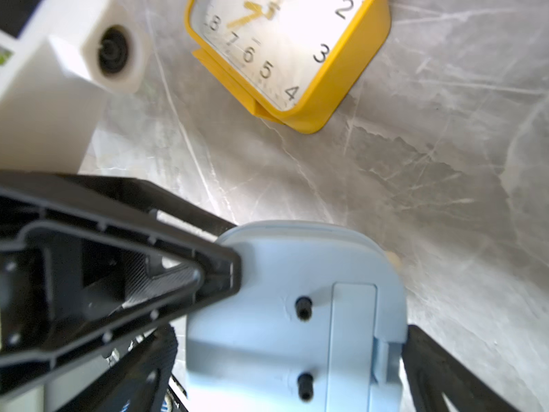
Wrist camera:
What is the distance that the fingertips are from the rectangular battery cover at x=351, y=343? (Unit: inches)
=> 1.0
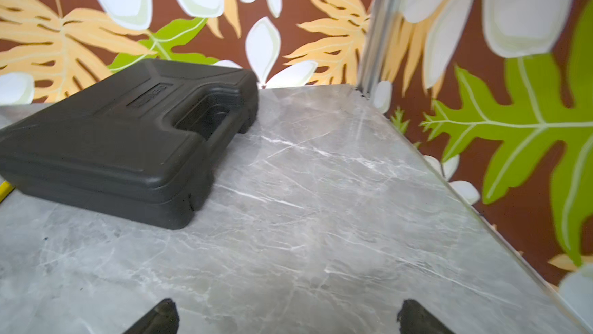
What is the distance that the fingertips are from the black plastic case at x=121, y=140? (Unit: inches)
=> 7.9
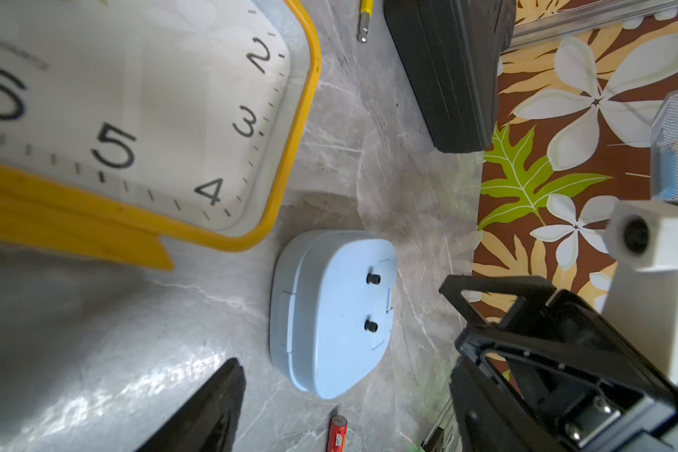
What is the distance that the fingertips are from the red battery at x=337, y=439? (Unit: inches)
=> 6.3
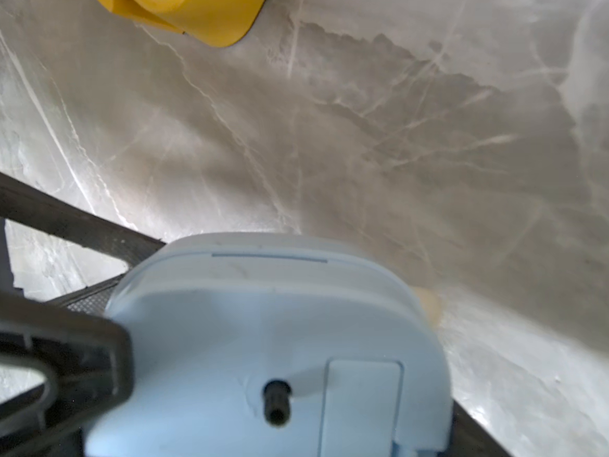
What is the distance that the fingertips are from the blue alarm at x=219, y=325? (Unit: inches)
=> 1.3
